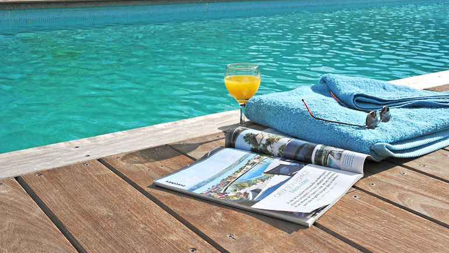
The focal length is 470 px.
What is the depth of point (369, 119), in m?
1.621
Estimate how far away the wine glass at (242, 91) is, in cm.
157.2
